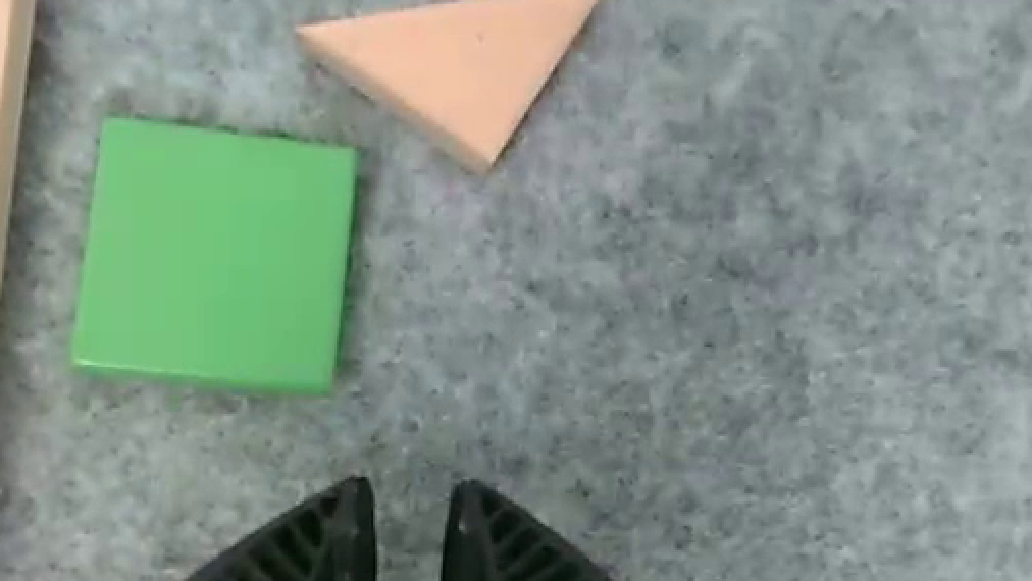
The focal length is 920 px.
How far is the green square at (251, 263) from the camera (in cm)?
12.1
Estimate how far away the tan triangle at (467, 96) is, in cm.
13.1
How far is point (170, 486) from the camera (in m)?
0.128
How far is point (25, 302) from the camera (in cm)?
12.7
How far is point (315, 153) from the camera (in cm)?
12.6
